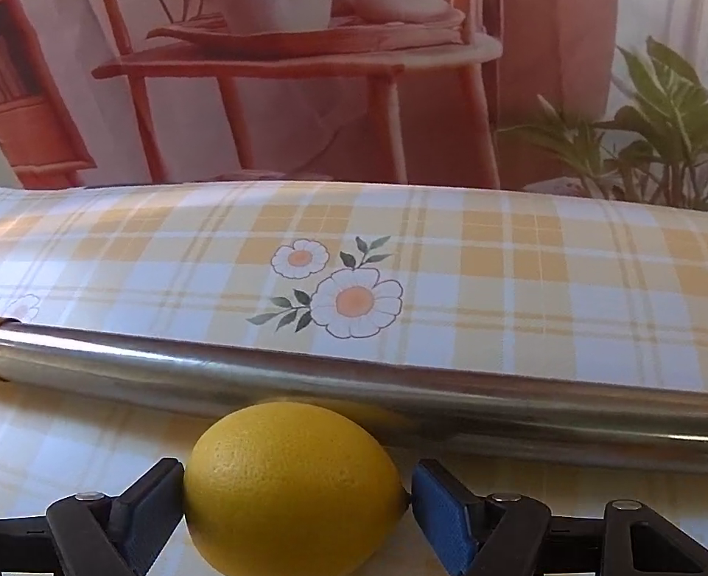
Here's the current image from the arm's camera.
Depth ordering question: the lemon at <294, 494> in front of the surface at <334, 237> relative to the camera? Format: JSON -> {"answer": true}
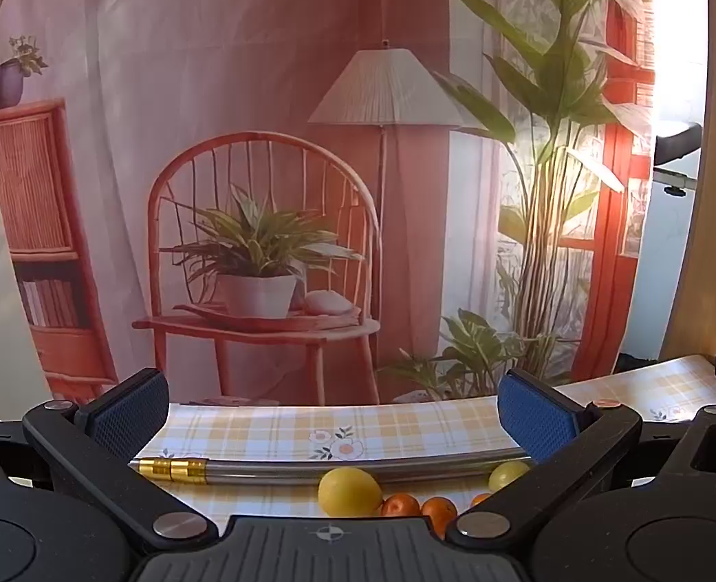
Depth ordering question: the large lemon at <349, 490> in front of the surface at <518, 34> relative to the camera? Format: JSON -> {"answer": true}
